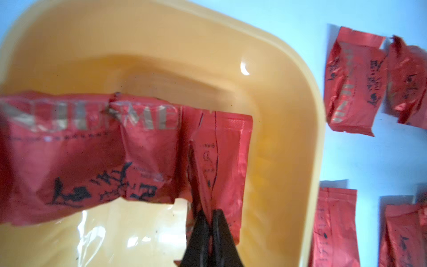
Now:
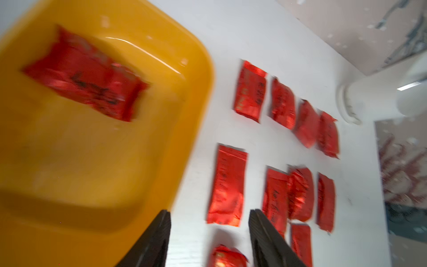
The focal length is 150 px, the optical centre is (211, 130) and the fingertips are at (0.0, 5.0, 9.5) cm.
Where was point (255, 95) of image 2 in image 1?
[366, 90]
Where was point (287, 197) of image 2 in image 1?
[422, 238]
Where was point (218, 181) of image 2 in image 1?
[316, 246]
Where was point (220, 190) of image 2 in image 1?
[322, 259]
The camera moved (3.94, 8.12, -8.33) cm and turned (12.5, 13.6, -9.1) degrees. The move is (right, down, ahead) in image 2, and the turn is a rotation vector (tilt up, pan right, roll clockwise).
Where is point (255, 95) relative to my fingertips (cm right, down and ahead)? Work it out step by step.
In image 1: (366, 90)
Lens distortion: small
With the camera's turn undone = (366, 90) rotated by (-12.5, -13.6, 9.1) degrees = (306, 145)
Parallax in x = 306 - 255 = 51 px
Pixels from centre = 306 - 211 = 95 px
Depth = (focal length * move right - pixels from centre * move ahead) / parallax = (150 * 3.94 - 95 * (-8.33)) / 51 = (591 - (-791.35)) / 51 = 1382.35 / 51 = 27.1 cm
Right of the camera ~ 8.0 cm
Down from the camera ~ -5.9 cm
From the fingertips = (right, down, depth) - fingertips = (8.0, -5.9, 27.1) - (0.0, 5.0, 9.5) = (8.0, -10.9, 17.6) cm
Between the fingers? no
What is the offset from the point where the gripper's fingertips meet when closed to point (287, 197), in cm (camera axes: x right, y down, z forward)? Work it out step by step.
In image 1: (422, 238)
Lens distortion: small
With the camera's turn undone = (422, 238) rotated by (-12.5, -13.6, 9.1) degrees = (350, 288)
Parallax in y = 288 - 197 = 91 px
Pixels from centre = 288 - 130 = 158 px
Depth = (focal length * move down - pixels from centre * move ahead) / parallax = (150 * 8.12 - 158 * (-8.33)) / 91 = (1218 - (-1316.14)) / 91 = 2534.14 / 91 = 27.8 cm
Right of the camera ~ 14.2 cm
Down from the camera ~ 11.6 cm
From the fingertips = (right, down, depth) - fingertips = (14.2, 11.6, 27.8) - (0.0, 5.0, 9.5) = (14.2, 6.6, 18.3) cm
Between the fingers? no
